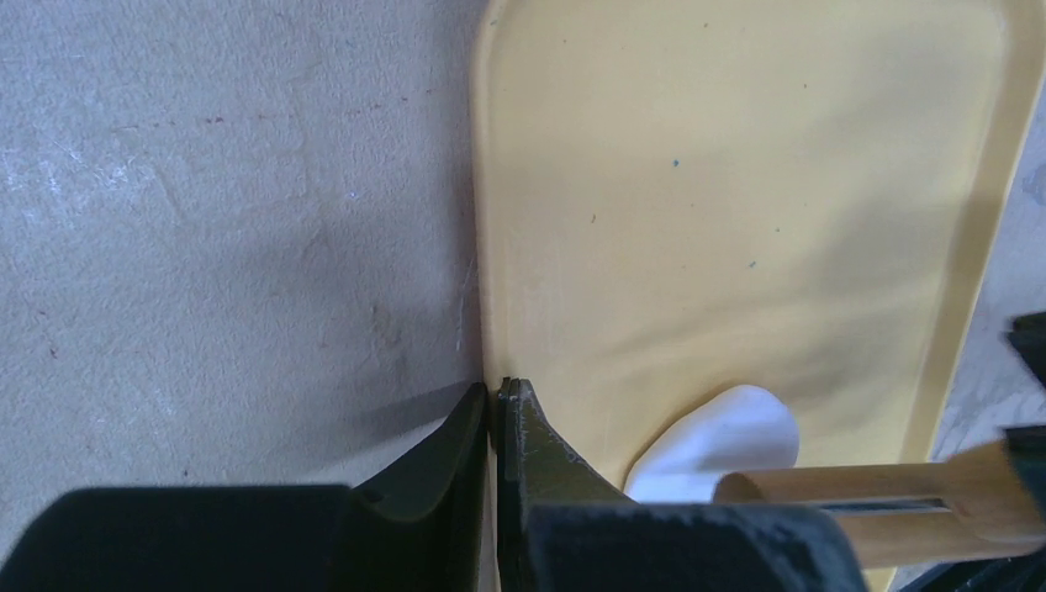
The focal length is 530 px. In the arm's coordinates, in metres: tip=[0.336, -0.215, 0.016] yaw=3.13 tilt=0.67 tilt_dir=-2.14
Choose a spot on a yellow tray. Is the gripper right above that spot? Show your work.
Yellow tray: at (746, 154)
Where the gripper would land: (498, 382)
Offset right in the image ≈ 0.081 m
Offset up in the image ≈ 0.063 m
Image right, in the arm's axes = (cos(yaw), sin(yaw)) = (cos(3.13), sin(3.13)) = (-1.000, 0.012)
Image up, in the arm's axes = (-sin(yaw), cos(yaw)) = (-0.012, -1.000)
Move = offset right × image right + offset up × image up = 0.081 × (-1.000, 0.012) + 0.063 × (-0.012, -1.000) = (-0.082, -0.062) m
Goal = tip + move = (0.336, -0.215) + (-0.082, -0.062) = (0.254, -0.277) m
Length of the move = √((-0.082)² + (-0.062)²) = 0.103 m
Lined up (within 0.02 m)? 0.103 ≥ 0.02, so no
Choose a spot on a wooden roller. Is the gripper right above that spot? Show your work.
Wooden roller: at (949, 511)
Where the gripper would land: (498, 382)
Offset right in the image ≈ 0.097 m
Offset up in the image ≈ -0.024 m
Image right, in the arm's axes = (cos(yaw), sin(yaw)) = (cos(3.13), sin(3.13)) = (-1.000, 0.012)
Image up, in the arm's axes = (-sin(yaw), cos(yaw)) = (-0.012, -1.000)
Move = offset right × image right + offset up × image up = 0.097 × (-1.000, 0.012) + (-0.024) × (-0.012, -1.000) = (-0.097, 0.025) m
Goal = tip + move = (0.336, -0.215) + (-0.097, 0.025) = (0.239, -0.190) m
Length of the move = √((-0.097)² + 0.025²) = 0.100 m
Lined up (within 0.02 m)? 0.100 ≥ 0.02, so no
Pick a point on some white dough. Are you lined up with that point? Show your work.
White dough: at (735, 434)
Where the gripper would land: (498, 382)
Offset right in the image ≈ 0.088 m
Offset up in the image ≈ -0.034 m
Image right, in the arm's axes = (cos(yaw), sin(yaw)) = (cos(3.13), sin(3.13)) = (-1.000, 0.012)
Image up, in the arm's axes = (-sin(yaw), cos(yaw)) = (-0.012, -1.000)
Move = offset right × image right + offset up × image up = 0.088 × (-1.000, 0.012) + (-0.034) × (-0.012, -1.000) = (-0.088, 0.035) m
Goal = tip + move = (0.336, -0.215) + (-0.088, 0.035) = (0.248, -0.180) m
Length of the move = √((-0.088)² + 0.035²) = 0.095 m
Lined up (within 0.02 m)? 0.095 ≥ 0.02, so no
